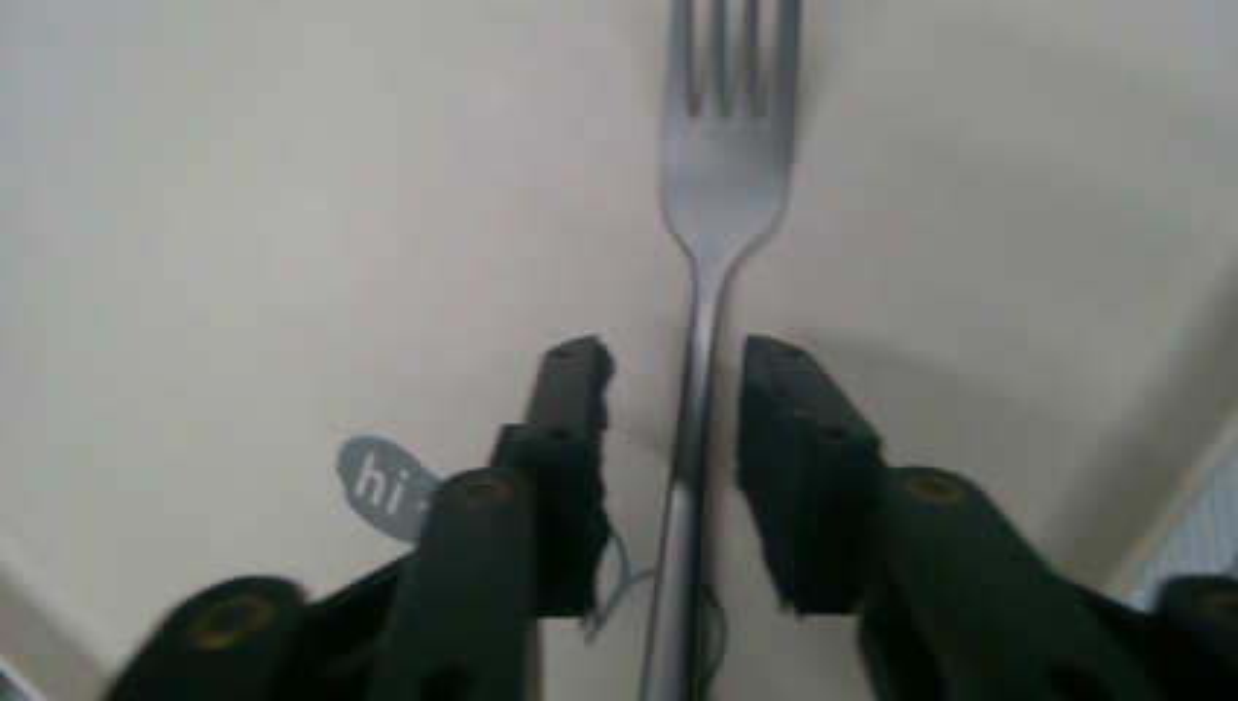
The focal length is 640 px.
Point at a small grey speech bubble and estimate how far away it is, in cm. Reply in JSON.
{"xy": [389, 483], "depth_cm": 13.8}
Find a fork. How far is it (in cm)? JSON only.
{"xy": [725, 135], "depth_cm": 12.2}
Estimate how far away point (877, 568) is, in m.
0.07
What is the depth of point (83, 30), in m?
0.16
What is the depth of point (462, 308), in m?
0.14
